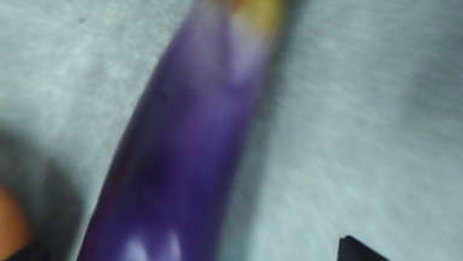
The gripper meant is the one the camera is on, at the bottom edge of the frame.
the eggplant near [178, 201] forward separation from the jaw tips along the approach axis: 2.3 centimetres
the eggplant near [178, 201] lateral offset from jaws: 0.5 centimetres to the left
